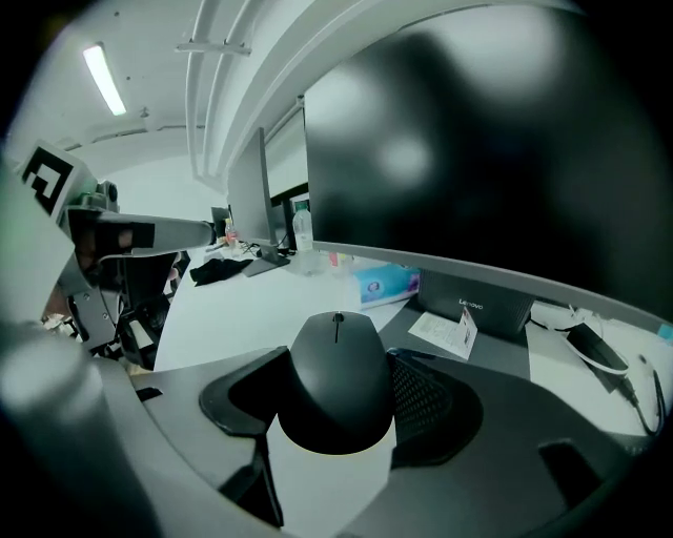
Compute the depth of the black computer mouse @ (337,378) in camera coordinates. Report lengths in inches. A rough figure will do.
About 3 inches
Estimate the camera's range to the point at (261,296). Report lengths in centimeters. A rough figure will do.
About 38 centimeters
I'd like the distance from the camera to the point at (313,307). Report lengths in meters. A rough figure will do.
About 0.32 meters
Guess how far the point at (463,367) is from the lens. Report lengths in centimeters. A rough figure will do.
About 6 centimeters
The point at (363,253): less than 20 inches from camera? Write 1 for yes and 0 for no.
1
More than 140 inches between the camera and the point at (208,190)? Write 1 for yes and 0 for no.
0
